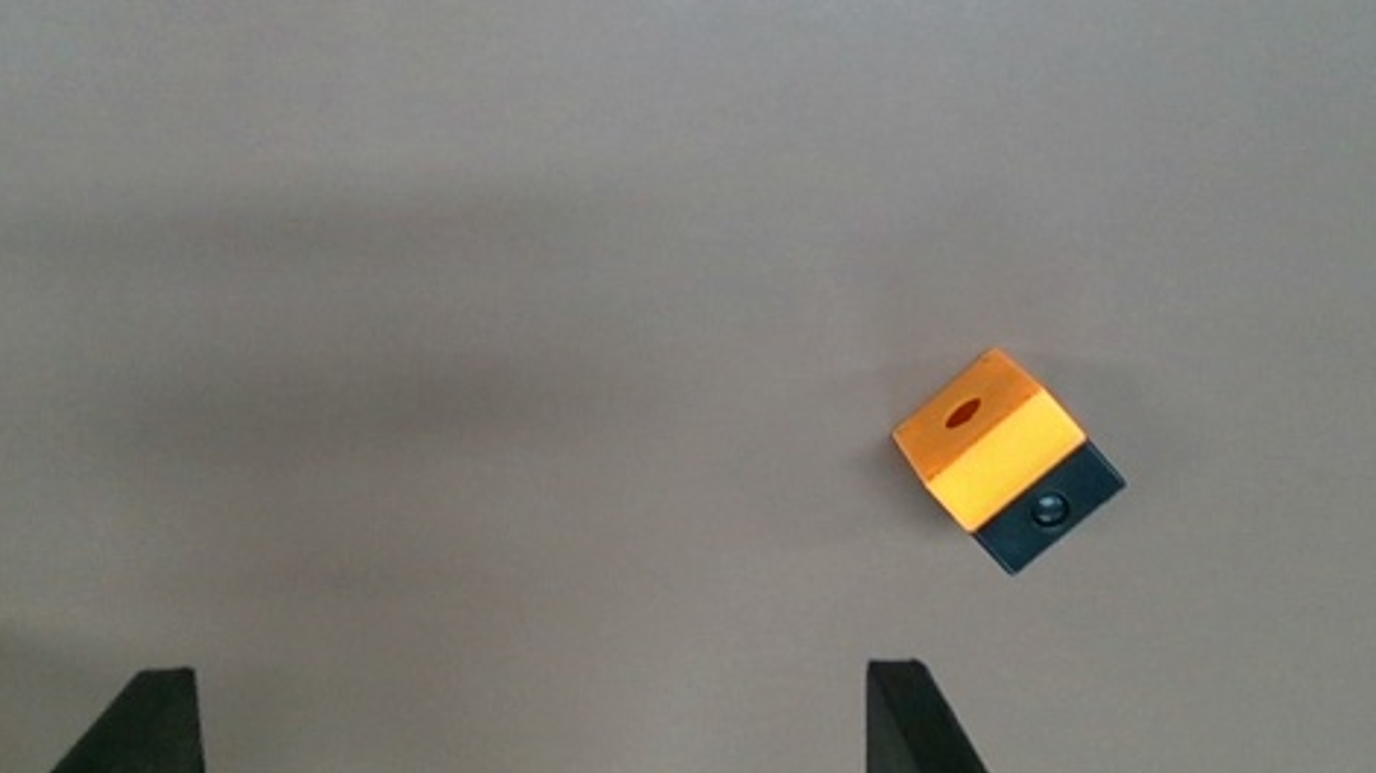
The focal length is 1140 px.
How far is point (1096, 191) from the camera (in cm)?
57.6
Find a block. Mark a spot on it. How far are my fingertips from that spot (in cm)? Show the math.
Where the fingertips would meet: at (535, 683), depth ≈ 16.4 cm
Block: at (996, 449), depth ≈ 52.7 cm
Forward = object depth − fingertip depth = 52.7 − 16.4 = 36.3 cm
Right of the fingertips ≈ 19.1 cm
Down from the fingertips ≈ 2.3 cm
Distance = √(forward² + right² + down²) = √(36.3² + 19.1² + 2.3²) = 41.1 cm
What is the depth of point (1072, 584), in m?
0.62
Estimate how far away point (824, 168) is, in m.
0.58
